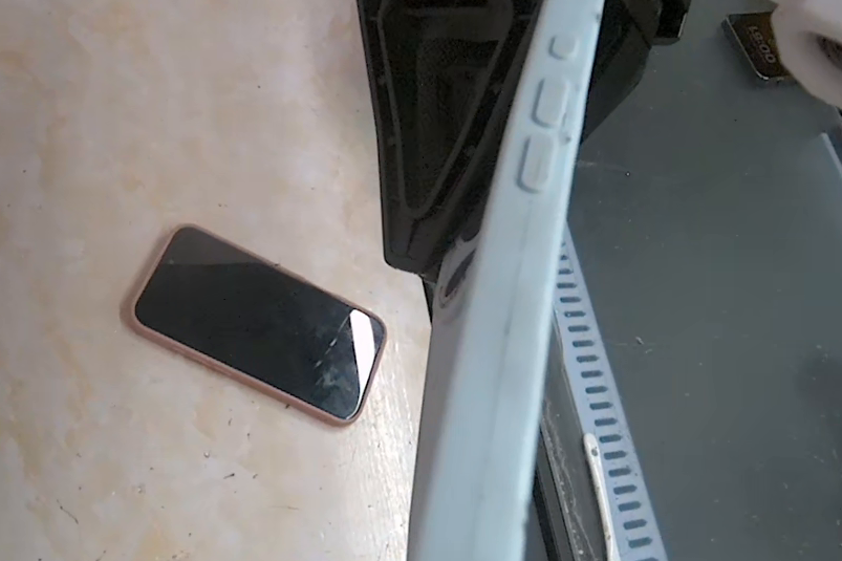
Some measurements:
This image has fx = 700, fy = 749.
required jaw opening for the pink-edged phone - 7.2 cm
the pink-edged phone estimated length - 15.0 cm
